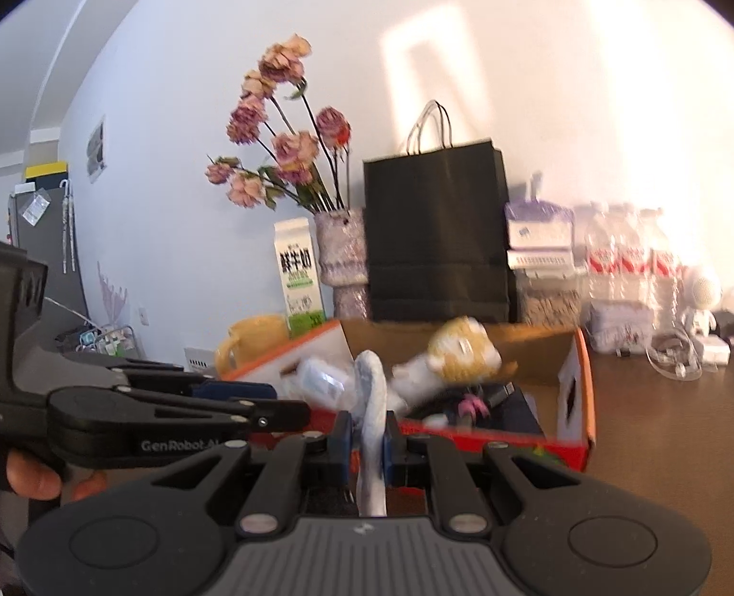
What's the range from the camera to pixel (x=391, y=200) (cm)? Roughly 62.0 cm.
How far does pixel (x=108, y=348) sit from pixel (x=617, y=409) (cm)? roughly 189.5 cm
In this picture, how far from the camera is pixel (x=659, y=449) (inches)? Roughly 8.6 in from the viewpoint.
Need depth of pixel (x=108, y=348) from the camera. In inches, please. The camera is 55.0 in from pixel (x=108, y=348).
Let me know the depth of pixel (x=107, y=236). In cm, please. About 162.2 cm from the camera.
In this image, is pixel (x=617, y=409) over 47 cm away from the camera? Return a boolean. false
